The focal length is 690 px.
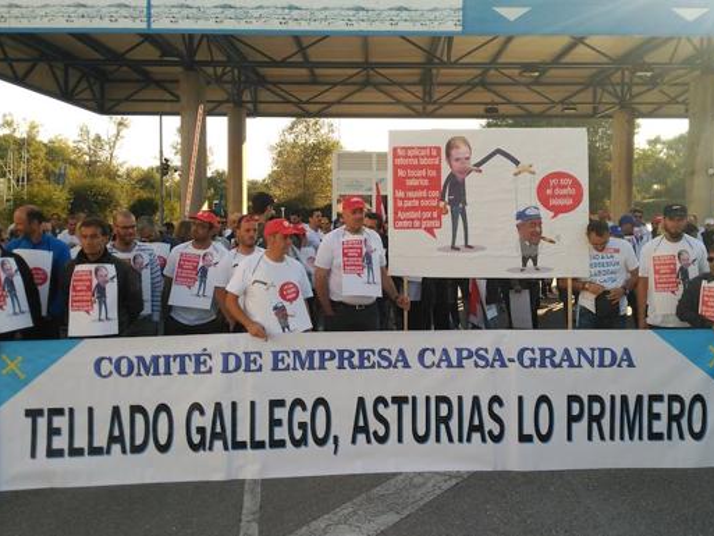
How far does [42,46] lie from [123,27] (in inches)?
300

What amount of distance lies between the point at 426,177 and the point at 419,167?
0.09 metres

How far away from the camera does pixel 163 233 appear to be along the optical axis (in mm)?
11394

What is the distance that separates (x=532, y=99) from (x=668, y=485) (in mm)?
20948

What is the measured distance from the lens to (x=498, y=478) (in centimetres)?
461

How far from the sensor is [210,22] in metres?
10.4

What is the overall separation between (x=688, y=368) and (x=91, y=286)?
412cm

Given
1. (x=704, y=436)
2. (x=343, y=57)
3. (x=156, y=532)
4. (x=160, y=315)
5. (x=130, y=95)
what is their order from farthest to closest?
1. (x=130, y=95)
2. (x=343, y=57)
3. (x=160, y=315)
4. (x=704, y=436)
5. (x=156, y=532)

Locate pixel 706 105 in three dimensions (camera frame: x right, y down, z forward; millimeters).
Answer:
(9275, -4325, 17965)

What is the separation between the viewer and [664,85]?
70.6 ft

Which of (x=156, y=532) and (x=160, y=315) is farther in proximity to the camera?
(x=160, y=315)

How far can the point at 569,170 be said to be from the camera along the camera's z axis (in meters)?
5.32

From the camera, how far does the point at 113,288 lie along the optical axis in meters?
4.79

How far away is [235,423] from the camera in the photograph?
456 cm

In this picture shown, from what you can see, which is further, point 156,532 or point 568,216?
point 568,216

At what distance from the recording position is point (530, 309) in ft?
24.0

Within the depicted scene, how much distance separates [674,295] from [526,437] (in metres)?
1.95

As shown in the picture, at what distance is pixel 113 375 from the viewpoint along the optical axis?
4.55 metres

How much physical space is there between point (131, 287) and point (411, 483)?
242 cm

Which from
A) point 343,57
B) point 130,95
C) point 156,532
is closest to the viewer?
point 156,532

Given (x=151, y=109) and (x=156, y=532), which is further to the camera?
(x=151, y=109)

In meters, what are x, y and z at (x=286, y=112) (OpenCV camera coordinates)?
(-2.49, -5.49, 24.46)

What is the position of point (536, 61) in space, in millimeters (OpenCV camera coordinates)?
(4903, -5624, 18668)
